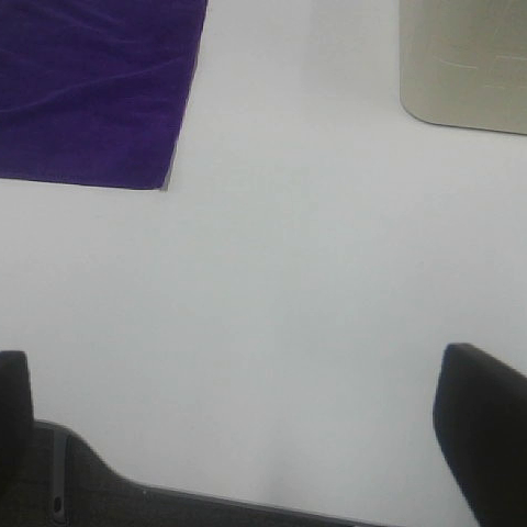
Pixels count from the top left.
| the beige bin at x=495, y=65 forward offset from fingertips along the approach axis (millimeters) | 328 |
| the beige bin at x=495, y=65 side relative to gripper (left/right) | right |
